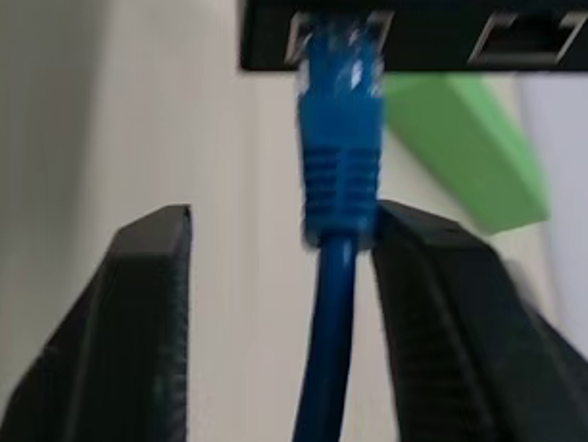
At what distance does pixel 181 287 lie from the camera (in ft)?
0.292

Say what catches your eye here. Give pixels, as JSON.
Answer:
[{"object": "blue Ethernet cable", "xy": [339, 150]}]

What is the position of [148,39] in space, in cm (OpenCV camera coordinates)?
(-5.1, -6.4, 26.1)

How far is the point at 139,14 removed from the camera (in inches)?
10.20

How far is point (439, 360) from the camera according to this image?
7.3cm

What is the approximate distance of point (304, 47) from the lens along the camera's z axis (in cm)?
10.9

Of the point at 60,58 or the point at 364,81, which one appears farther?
the point at 60,58

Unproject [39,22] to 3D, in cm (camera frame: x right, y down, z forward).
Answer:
(-7.6, -5.9, 21.6)

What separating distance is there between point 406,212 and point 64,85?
0.153m

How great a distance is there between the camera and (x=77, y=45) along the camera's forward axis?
0.228m

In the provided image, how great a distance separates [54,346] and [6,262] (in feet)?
0.390

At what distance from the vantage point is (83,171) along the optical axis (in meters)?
0.216

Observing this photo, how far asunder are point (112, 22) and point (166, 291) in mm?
187

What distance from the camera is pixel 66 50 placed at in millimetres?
223

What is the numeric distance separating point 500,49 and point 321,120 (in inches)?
1.23

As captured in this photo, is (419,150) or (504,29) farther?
(419,150)

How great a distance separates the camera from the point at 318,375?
3.47 inches

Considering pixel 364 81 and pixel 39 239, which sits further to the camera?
pixel 39 239
